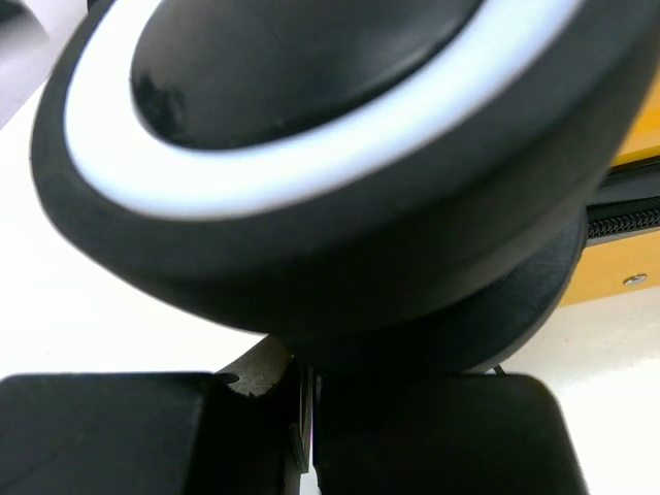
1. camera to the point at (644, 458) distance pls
18.1cm.
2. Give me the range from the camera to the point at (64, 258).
37.5cm.
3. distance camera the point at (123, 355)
29.5cm.
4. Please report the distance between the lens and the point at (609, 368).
20.3cm.
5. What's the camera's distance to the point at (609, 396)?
19.7cm.
